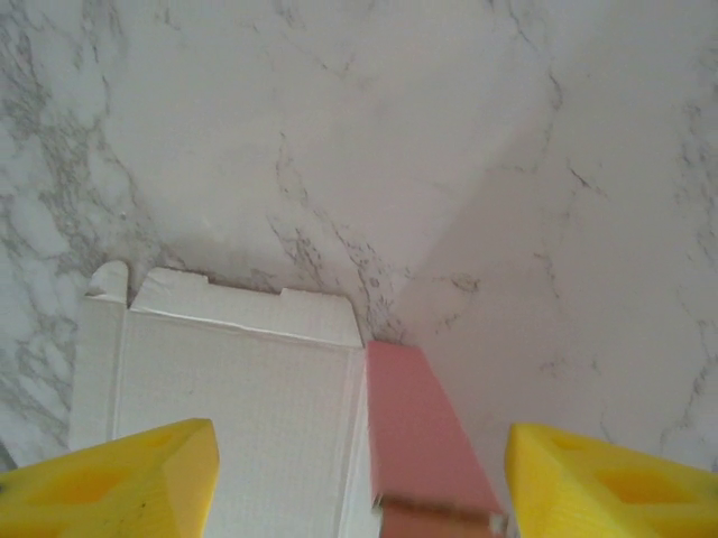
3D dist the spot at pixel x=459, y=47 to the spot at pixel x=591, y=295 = 13.2 centimetres
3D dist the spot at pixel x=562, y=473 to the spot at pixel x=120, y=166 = 24.0 centimetres
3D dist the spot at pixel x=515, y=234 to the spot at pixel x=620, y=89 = 7.9 centimetres
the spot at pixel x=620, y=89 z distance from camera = 19.7 centimetres
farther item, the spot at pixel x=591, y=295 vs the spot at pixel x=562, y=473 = the spot at pixel x=591, y=295
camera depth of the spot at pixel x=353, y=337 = 22.4 centimetres
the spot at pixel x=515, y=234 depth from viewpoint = 20.9 centimetres
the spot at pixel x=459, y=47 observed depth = 20.4 centimetres
